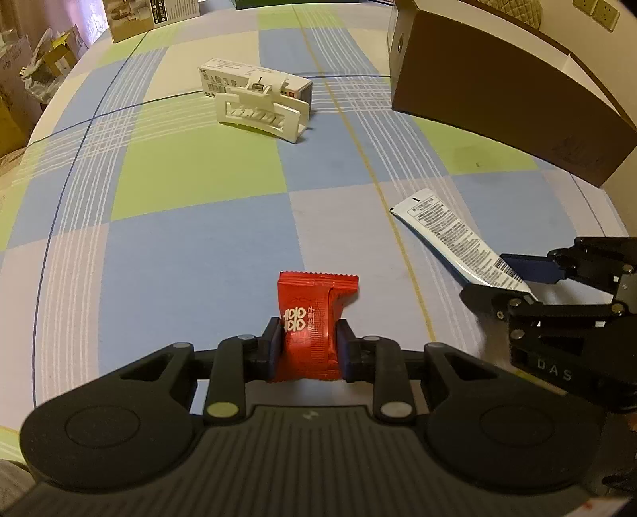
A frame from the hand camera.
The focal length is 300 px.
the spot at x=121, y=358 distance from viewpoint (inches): 6
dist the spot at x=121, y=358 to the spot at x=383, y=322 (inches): 7
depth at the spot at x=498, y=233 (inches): 9
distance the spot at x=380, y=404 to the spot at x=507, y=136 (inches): 13
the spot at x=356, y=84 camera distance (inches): 12
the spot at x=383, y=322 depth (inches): 7
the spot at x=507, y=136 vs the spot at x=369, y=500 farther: spot at x=507, y=136
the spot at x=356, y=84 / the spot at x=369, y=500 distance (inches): 14
